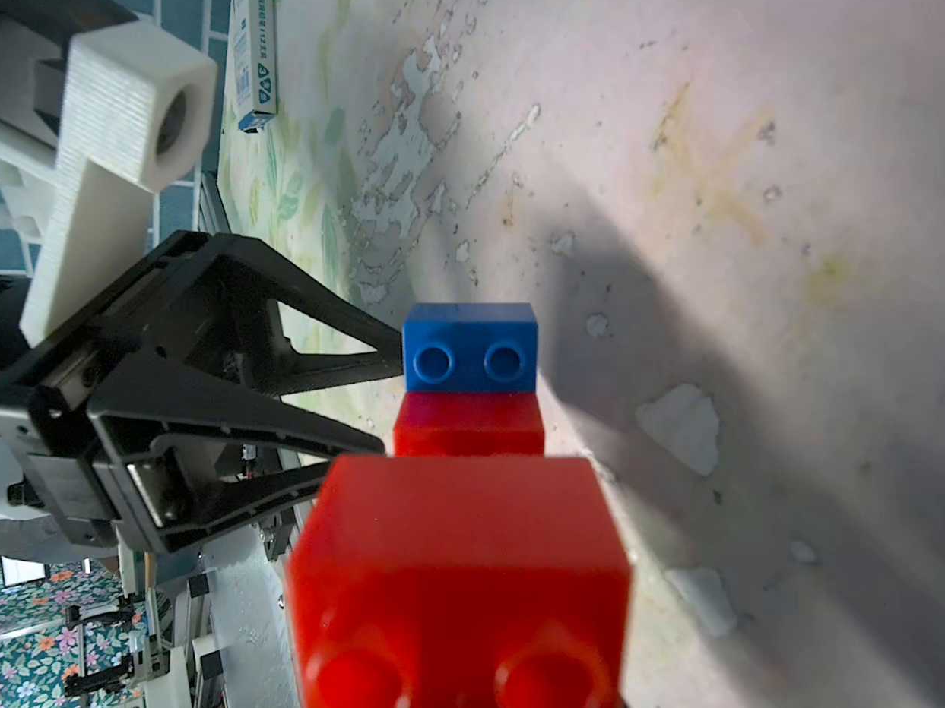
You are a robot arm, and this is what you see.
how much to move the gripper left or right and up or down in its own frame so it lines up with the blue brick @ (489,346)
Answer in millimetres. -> Move the gripper 8 mm to the right and 38 mm up.
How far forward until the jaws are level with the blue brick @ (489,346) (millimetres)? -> About 40 mm, forward only.
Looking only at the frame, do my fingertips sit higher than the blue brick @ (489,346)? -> No.
